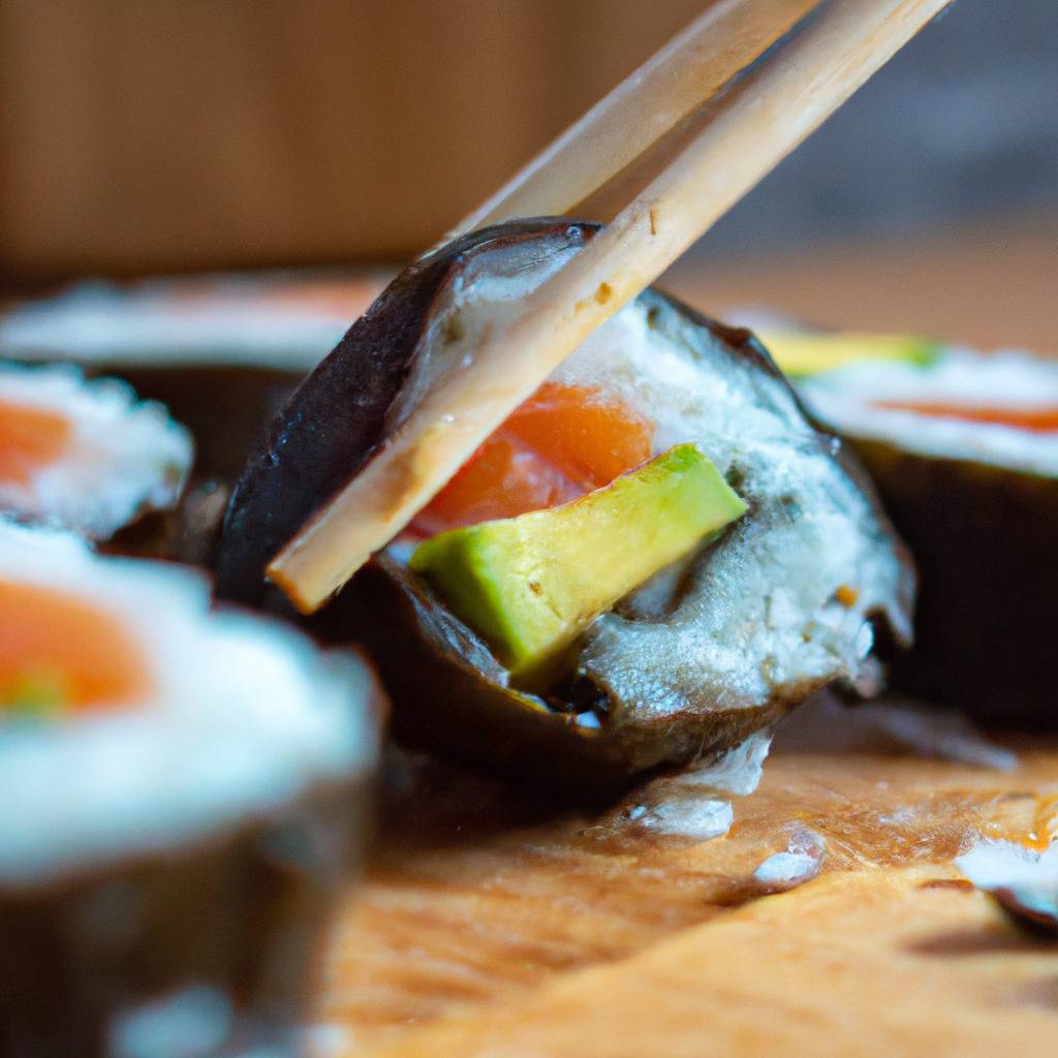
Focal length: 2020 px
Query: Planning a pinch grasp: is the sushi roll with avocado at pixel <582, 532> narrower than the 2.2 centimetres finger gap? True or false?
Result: False
